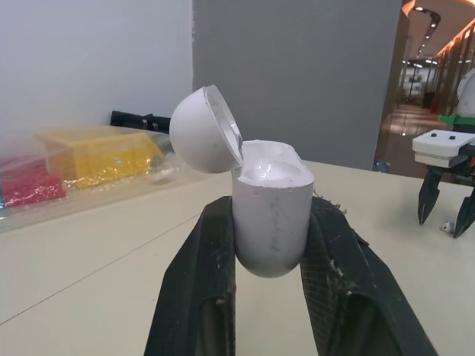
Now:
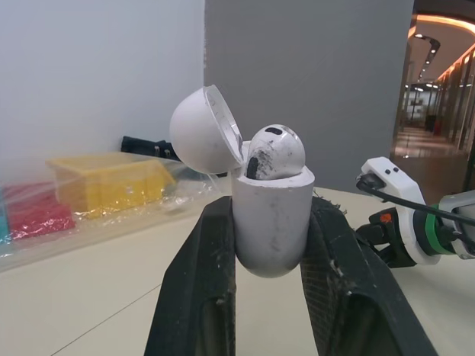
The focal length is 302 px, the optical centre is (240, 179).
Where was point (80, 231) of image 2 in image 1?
[69, 198]
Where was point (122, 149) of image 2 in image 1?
[111, 123]
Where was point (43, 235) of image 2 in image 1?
[33, 201]
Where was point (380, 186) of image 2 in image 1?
moved
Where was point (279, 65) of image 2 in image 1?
[269, 38]
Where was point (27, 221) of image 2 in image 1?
[18, 188]
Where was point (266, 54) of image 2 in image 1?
[256, 27]
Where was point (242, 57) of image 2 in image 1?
[232, 30]
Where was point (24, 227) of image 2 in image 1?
[16, 193]
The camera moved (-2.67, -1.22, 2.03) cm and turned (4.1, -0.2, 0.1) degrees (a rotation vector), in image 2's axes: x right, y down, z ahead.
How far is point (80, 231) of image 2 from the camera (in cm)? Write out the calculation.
Same point in image 1: (69, 198)
Lens distortion: small
Without the rotation = (69, 198) rotated by (-4.1, 0.2, -0.1) degrees = (69, 220)
Parallax in x = 69 - 80 = -11 px
Pixels from centre = 69 - 240 = -171 px
Depth = (focal length * move right - pixels from centre * move ahead) / parallax = (302 * (-2.67) - (-171) * 2.03) / (-11) = (-806.34 - (-347.13)) / (-11) = -459.21 / (-11) = 41.7 cm
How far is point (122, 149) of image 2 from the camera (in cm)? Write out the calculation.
Same point in image 1: (111, 123)
Lens distortion: small
Without the rotation = (111, 123) rotated by (-4.1, 0.2, -0.1) degrees = (114, 145)
Parallax in x = 114 - 122 = -8 px, too small to triangulate
Depth ~ 69.1 cm
